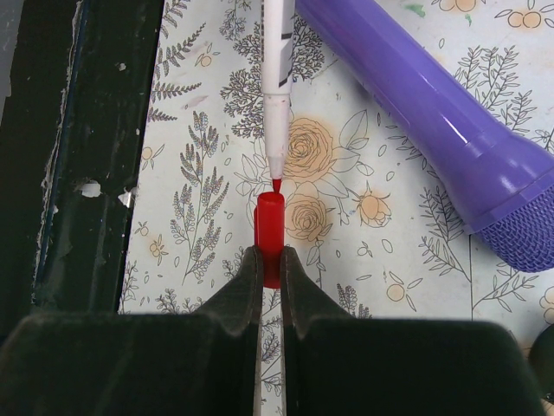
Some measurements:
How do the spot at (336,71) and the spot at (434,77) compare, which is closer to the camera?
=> spot at (434,77)
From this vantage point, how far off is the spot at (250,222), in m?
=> 0.207
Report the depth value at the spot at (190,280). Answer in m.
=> 0.210
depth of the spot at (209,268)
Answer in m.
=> 0.208
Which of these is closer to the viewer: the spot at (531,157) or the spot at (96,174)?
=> spot at (531,157)
